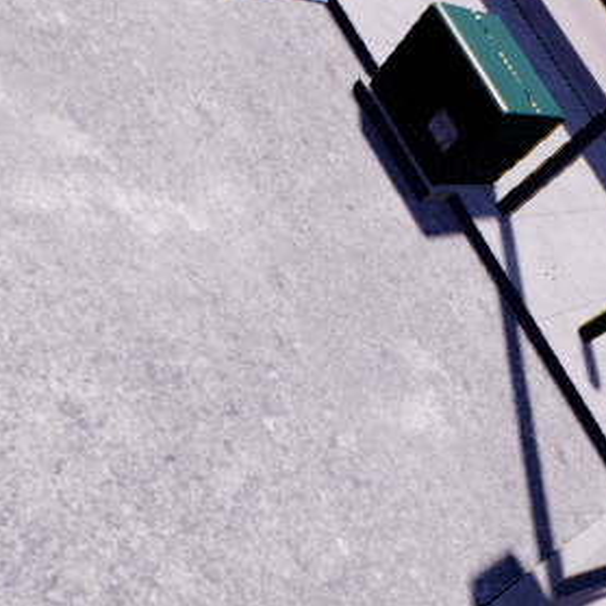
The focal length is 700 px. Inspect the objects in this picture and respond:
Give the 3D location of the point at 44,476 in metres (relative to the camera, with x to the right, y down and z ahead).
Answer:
(-1.44, 0.97, 3.66)

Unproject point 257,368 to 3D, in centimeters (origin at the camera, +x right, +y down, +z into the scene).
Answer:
(-34, 51, 507)

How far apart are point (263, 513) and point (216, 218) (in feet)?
8.13

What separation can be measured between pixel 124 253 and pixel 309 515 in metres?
2.23

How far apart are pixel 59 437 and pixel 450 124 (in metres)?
5.26

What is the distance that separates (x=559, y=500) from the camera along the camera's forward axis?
6304mm

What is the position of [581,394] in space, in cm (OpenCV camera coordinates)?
(283, 100, 727)

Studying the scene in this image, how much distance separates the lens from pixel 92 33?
20.2ft

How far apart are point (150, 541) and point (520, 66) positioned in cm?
639

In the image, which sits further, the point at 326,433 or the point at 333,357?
the point at 333,357

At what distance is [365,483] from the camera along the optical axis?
503cm

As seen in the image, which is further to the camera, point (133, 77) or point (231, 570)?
point (133, 77)

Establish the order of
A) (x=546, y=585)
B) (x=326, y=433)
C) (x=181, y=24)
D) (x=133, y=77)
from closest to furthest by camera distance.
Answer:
1. (x=326, y=433)
2. (x=546, y=585)
3. (x=133, y=77)
4. (x=181, y=24)

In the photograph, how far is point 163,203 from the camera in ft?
18.0

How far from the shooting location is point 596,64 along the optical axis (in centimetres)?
1486

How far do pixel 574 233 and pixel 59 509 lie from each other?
25.1 ft

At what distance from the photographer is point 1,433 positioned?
3.67m

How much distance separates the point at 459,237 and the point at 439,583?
13.3ft

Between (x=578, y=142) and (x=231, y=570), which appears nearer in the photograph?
(x=231, y=570)

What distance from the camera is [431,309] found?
22.3 ft

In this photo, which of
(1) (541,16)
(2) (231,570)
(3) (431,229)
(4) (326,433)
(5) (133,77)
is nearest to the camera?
(2) (231,570)

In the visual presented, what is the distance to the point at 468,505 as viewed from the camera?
18.2 ft

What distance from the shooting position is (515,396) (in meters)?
6.83
